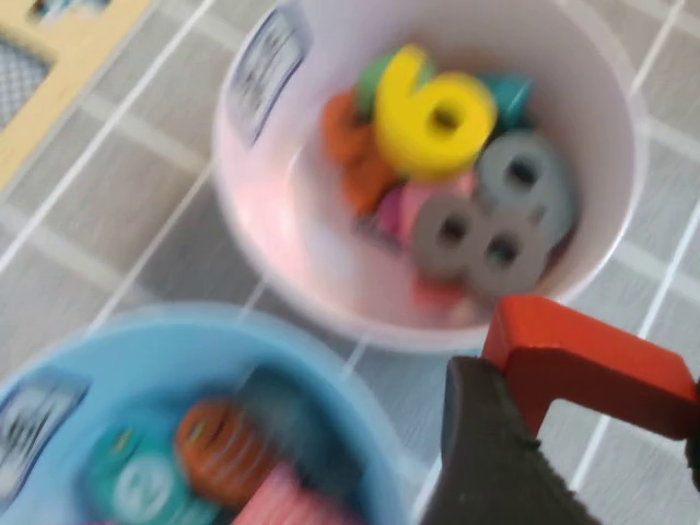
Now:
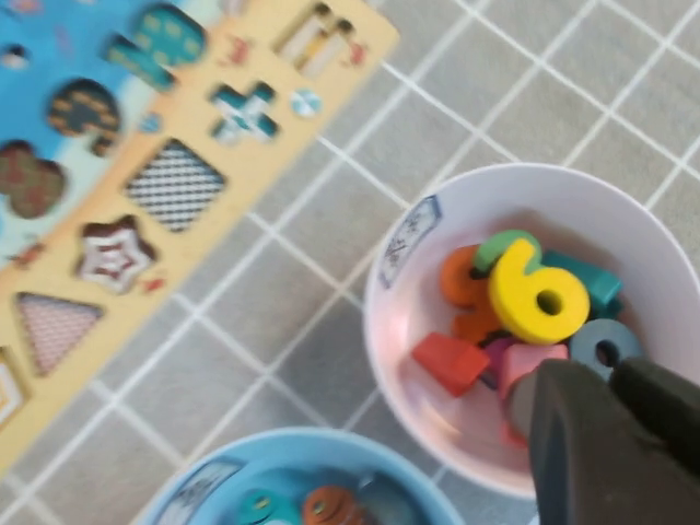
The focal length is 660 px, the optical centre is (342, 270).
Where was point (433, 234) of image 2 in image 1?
[304, 72]
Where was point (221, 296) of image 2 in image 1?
[58, 201]
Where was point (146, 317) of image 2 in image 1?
out of view
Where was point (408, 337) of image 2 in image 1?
[293, 216]
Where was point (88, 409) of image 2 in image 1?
out of view
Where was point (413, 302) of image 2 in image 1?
[295, 170]
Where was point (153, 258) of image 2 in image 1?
out of view
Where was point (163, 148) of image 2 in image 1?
out of view
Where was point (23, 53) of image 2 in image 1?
out of view
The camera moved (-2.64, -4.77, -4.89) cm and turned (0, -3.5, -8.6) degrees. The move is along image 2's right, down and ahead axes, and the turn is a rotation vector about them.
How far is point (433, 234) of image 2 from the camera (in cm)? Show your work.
In image 1: (304, 72)
Lens distortion: small
Corrected for the turn = (304, 72) rotated by (0, 3.5, 8.6) degrees = (374, 72)
Disparity in y = 72 - 234 = -162 px
Pixels from centre = 72 - 270 = -198 px
Depth = (focal length × move down - pixels from centre × move ahead) / disparity = (660 × (-4.77) - (-198) × (-4.89)) / (-162) = (-3148.2 - 968.22) / (-162) = -4116.42 / (-162) = 25.4 cm
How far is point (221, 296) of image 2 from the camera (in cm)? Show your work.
In image 1: (58, 201)
Lens distortion: small
Corrected for the turn = (58, 201) rotated by (0, 3.5, 8.6) degrees = (118, 165)
Disparity in y = 165 - 296 = -131 px
Pixels from centre = 165 - 270 = -105 px
Depth = (focal length × move down - pixels from centre × move ahead) / disparity = (660 × (-4.77) - (-105) × (-4.89)) / (-131) = (-3148.2 - 513.45) / (-131) = -3661.65 / (-131) = 28.0 cm
